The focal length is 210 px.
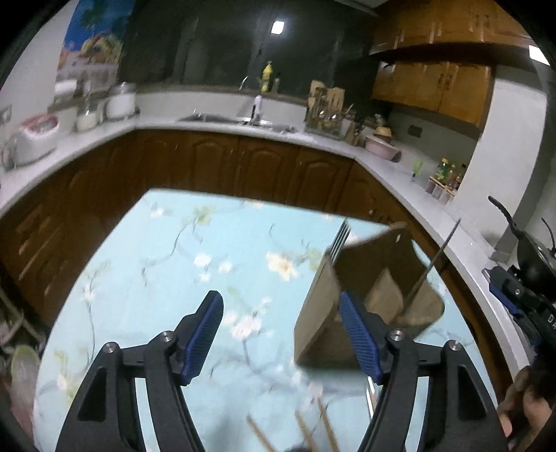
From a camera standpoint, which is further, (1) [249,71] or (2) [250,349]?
(1) [249,71]

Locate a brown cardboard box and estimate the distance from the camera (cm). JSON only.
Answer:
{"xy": [323, 320], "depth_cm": 18.0}

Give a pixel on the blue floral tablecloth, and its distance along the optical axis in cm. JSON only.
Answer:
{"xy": [195, 264], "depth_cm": 33.3}

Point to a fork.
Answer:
(339,240)

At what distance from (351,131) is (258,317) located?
1662 mm

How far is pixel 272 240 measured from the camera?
429 millimetres

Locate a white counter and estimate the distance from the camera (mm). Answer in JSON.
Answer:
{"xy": [222, 129], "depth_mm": 1084}

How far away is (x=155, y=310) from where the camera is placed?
0.813ft

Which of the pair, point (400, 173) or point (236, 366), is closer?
point (236, 366)

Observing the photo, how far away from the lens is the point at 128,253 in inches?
12.17

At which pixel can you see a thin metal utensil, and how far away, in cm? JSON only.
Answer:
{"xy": [431, 266], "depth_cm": 22.0}

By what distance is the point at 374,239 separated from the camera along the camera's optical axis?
8.02 inches

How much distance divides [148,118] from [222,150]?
722 mm

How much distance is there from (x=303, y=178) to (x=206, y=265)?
1104mm

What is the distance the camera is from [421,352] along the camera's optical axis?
0.065m

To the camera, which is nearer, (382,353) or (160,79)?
(382,353)

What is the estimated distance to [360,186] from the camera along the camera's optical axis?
115.2 centimetres

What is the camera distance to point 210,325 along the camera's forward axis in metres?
0.092

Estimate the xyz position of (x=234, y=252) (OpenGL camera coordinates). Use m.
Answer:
(-0.083, -0.026, -0.379)

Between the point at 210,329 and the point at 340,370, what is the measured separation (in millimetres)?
228

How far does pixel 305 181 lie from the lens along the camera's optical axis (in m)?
1.333

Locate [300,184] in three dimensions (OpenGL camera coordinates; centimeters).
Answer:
(12.1, 34.4, -134.9)

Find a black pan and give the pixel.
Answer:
[532, 254]
